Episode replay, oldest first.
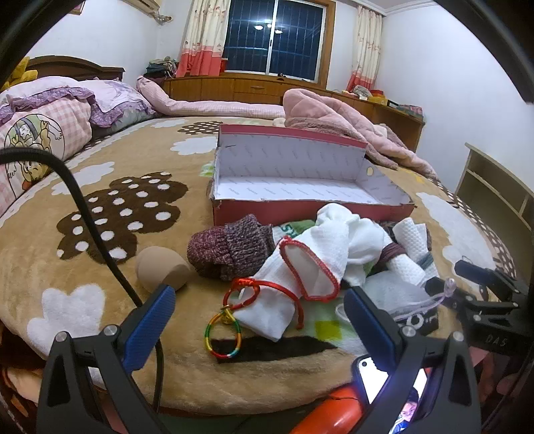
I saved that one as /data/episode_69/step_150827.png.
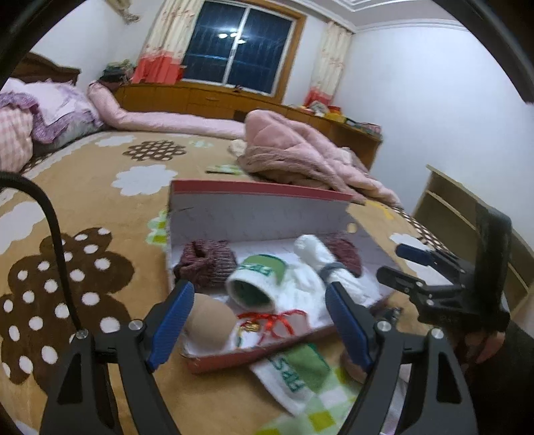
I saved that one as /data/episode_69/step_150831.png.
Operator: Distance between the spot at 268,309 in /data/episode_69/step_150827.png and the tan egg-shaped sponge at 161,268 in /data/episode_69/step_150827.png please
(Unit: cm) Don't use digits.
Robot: Eight centimetres
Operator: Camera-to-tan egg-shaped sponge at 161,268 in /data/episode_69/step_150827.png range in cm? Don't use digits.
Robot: Fourteen centimetres
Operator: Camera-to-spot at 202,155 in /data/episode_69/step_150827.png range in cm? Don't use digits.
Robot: Forty-five centimetres
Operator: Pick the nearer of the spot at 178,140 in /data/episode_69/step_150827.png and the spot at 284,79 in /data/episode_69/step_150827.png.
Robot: The spot at 178,140 in /data/episode_69/step_150827.png
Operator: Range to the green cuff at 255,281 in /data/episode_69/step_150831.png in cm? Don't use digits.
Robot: Eighteen centimetres
